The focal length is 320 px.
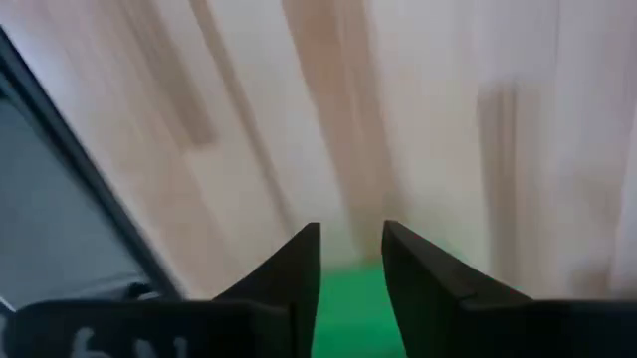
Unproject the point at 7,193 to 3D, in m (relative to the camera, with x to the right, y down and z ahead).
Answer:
(-0.215, 0.009, 0.219)

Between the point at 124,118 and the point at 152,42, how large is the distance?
51 mm

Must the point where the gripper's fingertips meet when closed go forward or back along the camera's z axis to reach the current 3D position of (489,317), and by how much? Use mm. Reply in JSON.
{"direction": "back", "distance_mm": 60}

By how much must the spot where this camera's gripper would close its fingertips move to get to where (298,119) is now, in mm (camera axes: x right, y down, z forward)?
(-24, -55, 82)

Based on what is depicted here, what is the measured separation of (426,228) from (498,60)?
11.3 centimetres

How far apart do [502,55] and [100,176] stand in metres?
0.256

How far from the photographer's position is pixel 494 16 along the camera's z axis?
0.163 m

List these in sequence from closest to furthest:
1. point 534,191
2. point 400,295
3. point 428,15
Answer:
point 400,295 → point 428,15 → point 534,191

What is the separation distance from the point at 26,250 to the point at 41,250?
0.012 metres

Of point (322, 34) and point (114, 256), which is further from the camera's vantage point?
point (114, 256)

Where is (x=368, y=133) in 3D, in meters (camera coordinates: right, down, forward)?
(0.029, -0.028, 0.194)

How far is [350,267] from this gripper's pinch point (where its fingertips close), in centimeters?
14.1

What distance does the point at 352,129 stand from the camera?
19.3 centimetres

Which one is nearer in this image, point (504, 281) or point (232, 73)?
point (232, 73)

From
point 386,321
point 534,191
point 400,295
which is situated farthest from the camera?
point 386,321

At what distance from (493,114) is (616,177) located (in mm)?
96

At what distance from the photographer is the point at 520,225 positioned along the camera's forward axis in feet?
0.725

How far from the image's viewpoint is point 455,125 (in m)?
0.190

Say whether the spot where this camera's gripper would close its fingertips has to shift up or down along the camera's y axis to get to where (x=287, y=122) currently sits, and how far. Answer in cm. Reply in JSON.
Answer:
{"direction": "up", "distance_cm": 5.3}

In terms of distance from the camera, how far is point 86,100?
0.188 meters

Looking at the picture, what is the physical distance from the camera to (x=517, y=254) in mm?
232

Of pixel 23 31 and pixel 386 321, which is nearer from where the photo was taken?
pixel 23 31

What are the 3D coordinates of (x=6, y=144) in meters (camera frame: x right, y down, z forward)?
(-0.199, -0.023, 0.202)

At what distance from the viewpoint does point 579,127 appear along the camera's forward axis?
18.8 centimetres

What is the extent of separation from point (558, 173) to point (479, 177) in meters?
0.050

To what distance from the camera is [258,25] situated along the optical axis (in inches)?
6.62

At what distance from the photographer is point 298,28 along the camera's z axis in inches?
6.63
